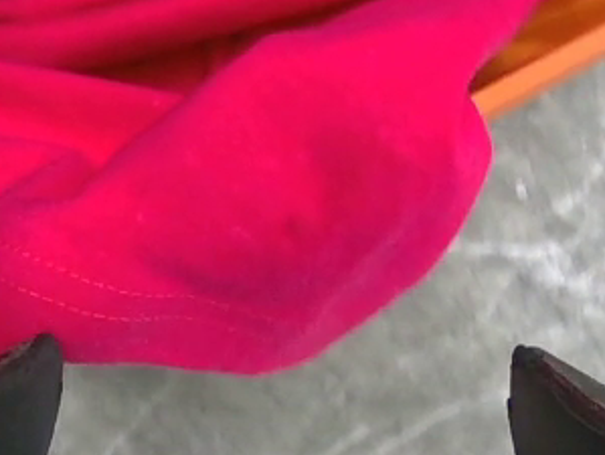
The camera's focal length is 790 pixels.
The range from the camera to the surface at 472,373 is 0.375 m.
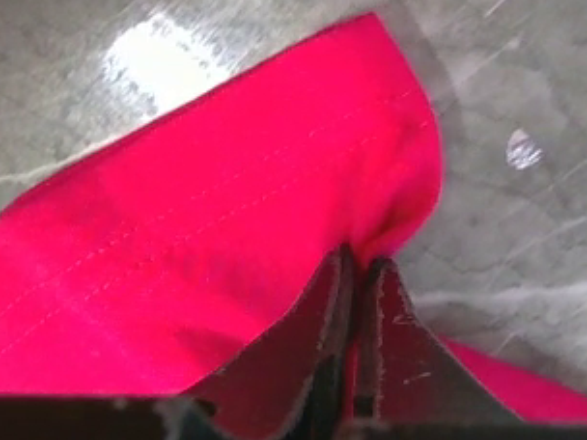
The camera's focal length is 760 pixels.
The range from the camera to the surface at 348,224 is 0.148 m.
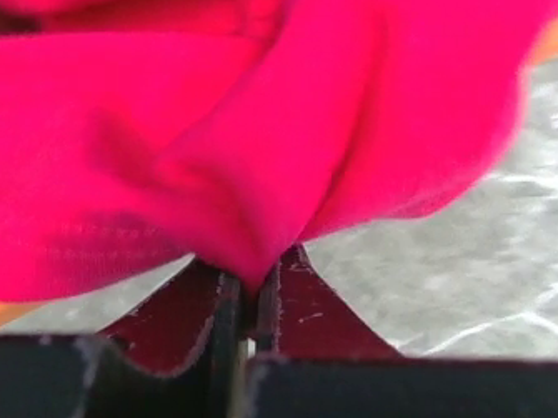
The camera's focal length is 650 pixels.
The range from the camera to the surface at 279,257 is 0.116 m.
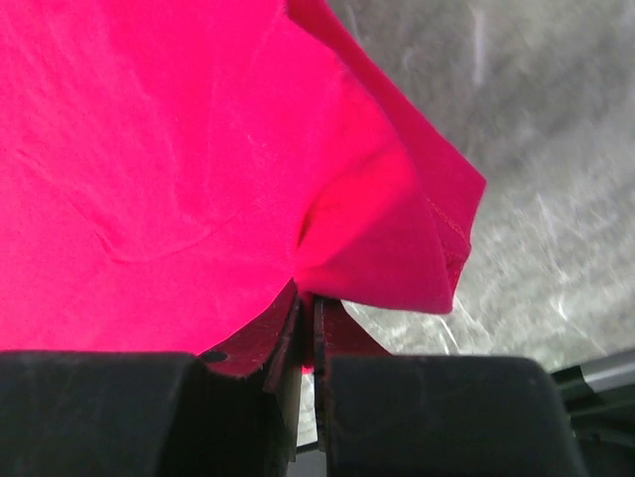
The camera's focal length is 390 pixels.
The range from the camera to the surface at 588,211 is 0.154 m.
